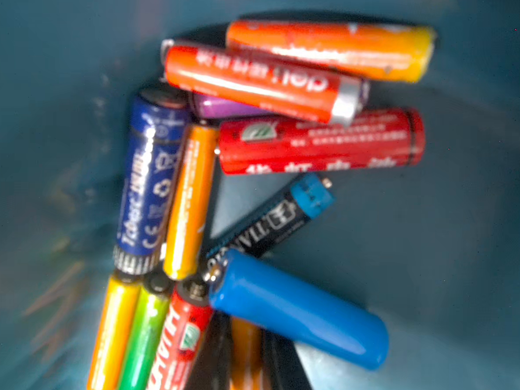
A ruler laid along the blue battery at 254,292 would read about 51mm.
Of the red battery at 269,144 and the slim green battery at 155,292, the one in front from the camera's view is the red battery.
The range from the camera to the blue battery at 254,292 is 75mm.
